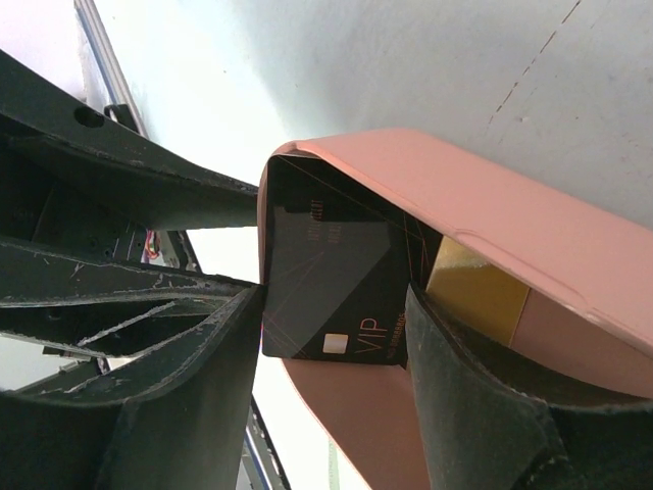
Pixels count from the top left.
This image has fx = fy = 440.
Input: Coming at the yellowish card seen at (478, 291) from the side opposite the black VIP credit card seen at (331, 275): is that the left or right in the camera image?
Output: right
Input: Measuring each object's horizontal distance from the right edge of the image, which is farther, the black VIP credit card seen at (331, 275) or the yellowish card seen at (478, 291)?
Output: the black VIP credit card
